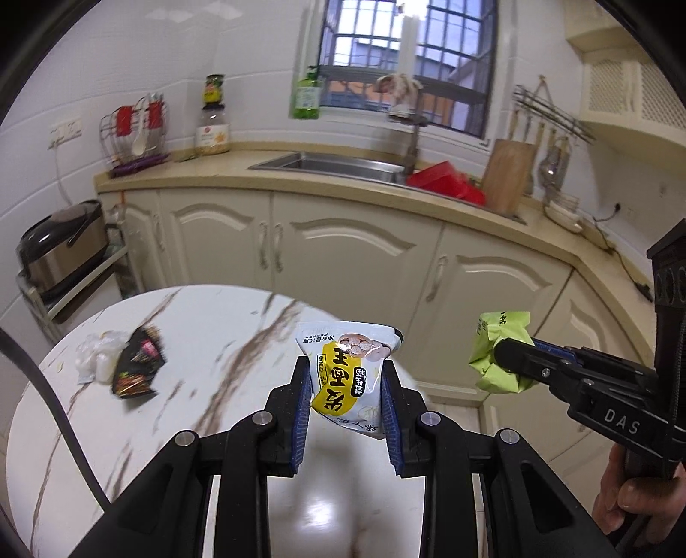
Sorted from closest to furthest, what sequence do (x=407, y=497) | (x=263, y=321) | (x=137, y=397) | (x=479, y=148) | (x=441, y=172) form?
(x=407, y=497)
(x=137, y=397)
(x=263, y=321)
(x=441, y=172)
(x=479, y=148)

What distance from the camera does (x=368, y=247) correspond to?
70.4cm

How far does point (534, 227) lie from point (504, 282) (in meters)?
0.207

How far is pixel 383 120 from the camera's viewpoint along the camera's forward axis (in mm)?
983

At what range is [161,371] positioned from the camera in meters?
0.272

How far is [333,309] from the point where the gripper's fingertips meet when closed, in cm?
72.2

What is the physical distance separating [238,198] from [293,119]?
2.027ft

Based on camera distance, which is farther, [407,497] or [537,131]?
[537,131]

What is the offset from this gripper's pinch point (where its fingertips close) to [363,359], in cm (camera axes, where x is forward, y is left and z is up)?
(-2.0, -0.8, 1.2)

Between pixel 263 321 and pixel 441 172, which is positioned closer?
pixel 263 321

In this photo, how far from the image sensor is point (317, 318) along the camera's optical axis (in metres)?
0.380

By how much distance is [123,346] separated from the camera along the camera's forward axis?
25.4 cm

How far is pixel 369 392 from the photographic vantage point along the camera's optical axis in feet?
0.343

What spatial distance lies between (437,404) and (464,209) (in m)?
0.827

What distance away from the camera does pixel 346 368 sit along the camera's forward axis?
0.109 meters

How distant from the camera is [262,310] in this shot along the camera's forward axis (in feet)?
1.244

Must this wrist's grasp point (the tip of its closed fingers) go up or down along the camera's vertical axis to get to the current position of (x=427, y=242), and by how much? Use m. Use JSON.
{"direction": "up", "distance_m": 0.191}

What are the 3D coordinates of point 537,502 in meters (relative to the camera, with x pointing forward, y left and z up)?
(0.044, -0.051, -0.052)

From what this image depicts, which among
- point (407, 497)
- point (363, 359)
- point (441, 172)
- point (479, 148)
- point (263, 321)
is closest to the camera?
point (363, 359)

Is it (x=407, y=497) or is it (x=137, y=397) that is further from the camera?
(x=137, y=397)

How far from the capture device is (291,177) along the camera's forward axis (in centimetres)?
63.1

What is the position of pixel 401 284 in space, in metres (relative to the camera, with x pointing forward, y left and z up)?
(0.755, -0.160, 0.056)

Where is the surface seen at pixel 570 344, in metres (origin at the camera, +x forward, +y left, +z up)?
(0.553, -0.607, -0.105)

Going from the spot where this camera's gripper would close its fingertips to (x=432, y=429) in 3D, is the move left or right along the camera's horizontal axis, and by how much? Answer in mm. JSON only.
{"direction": "right", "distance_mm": 25}

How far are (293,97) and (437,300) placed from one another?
1021mm

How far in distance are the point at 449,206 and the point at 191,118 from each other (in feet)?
3.705

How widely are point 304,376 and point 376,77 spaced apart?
1.297 m
